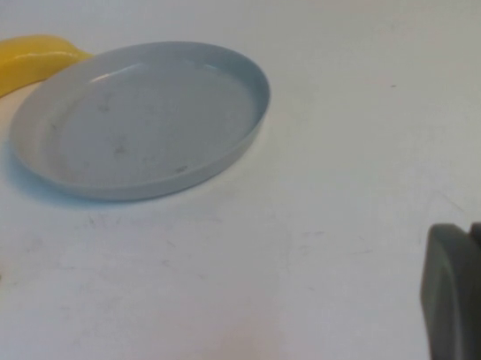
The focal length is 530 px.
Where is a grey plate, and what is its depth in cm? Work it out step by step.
Location: (204, 146)
Endpoints: (9, 148), (270, 96)
Size in pixels = √((270 - 9)² + (148 - 96)²) = 266 px
Actual size ≈ 19.2 cm
Depth = focal length × actual size / size in pixels = 530 × 19.2 / 266 = 38.3 cm
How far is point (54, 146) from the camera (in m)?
0.400
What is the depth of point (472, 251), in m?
0.100
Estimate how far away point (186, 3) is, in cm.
60.5
